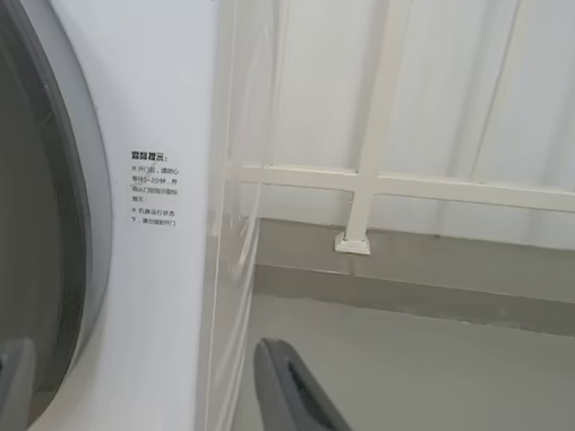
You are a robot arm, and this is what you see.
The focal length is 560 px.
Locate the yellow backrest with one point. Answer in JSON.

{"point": null}

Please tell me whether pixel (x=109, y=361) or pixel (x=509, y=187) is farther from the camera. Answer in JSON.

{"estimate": "pixel (x=509, y=187)"}

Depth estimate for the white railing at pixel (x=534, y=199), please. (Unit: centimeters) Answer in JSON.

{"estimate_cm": 133.1}

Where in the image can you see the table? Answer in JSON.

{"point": null}

